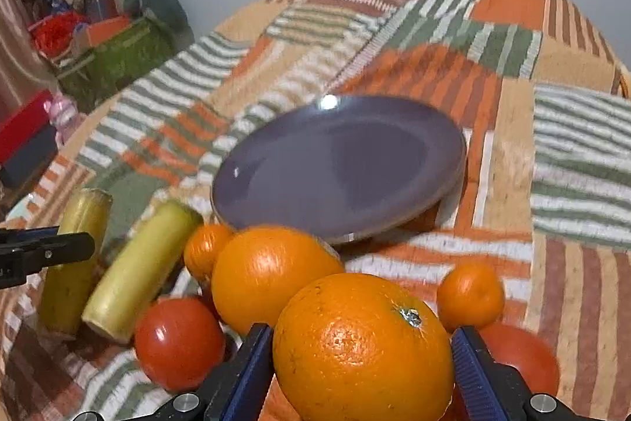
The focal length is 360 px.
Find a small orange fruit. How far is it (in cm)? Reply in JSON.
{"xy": [470, 293], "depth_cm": 16.4}
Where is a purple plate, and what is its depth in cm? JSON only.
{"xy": [340, 169], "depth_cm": 27.0}
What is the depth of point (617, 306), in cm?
16.6
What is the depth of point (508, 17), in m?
0.442
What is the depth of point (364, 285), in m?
0.114
